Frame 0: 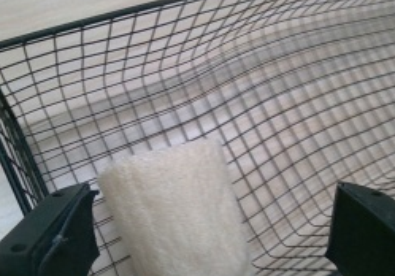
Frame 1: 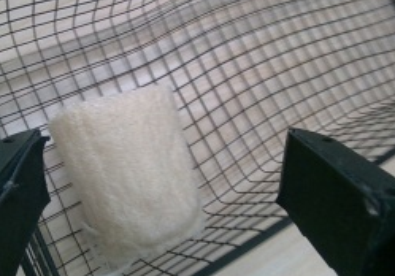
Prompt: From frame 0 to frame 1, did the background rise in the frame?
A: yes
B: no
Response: A

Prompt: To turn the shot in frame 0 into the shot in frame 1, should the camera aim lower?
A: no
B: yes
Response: B

